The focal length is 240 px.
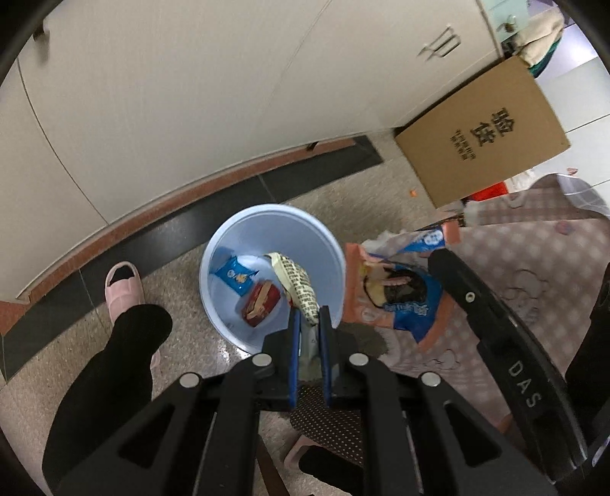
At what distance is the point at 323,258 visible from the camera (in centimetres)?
43.6

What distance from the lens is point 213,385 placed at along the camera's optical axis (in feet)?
0.228

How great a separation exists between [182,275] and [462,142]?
118.1 cm

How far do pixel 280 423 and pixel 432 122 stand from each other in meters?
1.316

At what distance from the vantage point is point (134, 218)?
464mm

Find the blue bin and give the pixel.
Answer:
(244, 233)

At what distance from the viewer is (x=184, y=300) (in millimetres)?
504

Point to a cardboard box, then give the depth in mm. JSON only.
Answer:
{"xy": [484, 130], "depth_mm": 678}

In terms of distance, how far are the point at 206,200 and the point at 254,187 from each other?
5.87 inches

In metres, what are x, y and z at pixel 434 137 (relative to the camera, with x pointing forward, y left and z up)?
(0.885, -0.601, 0.558)

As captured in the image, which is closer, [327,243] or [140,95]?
[140,95]

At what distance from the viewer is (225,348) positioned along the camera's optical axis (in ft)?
1.706

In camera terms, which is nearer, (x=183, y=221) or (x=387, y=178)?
(x=183, y=221)

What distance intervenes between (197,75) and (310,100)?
291 millimetres

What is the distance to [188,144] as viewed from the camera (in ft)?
1.174

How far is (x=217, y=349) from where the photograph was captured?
512 mm

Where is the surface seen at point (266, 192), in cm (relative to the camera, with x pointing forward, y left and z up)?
(66.9, 11.9, 18.7)

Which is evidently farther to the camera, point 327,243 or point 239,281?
point 239,281

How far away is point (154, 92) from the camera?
19.7cm
